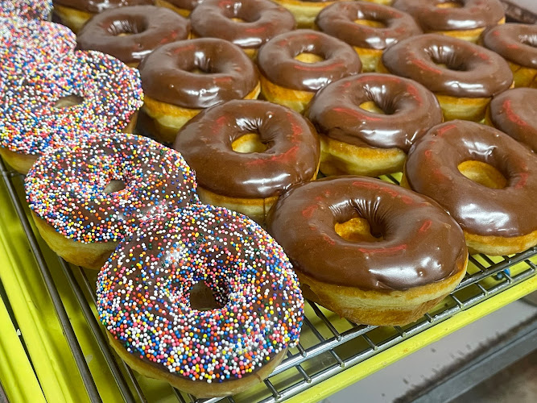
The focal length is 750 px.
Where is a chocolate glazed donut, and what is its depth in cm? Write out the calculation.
Pixel: (373, 255)
Opposite edges: (270, 214), (460, 279)
Size in pixels = sqrt((460 - 270)^2 + (279 - 214)^2) = 201 px
Actual size: about 9.5 cm
Depth = focal length * actual size / size in pixels = 750 * 9.5 / 201 = 35.4 cm
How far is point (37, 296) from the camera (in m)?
0.380
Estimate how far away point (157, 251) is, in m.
0.335
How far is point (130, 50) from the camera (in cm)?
48.4
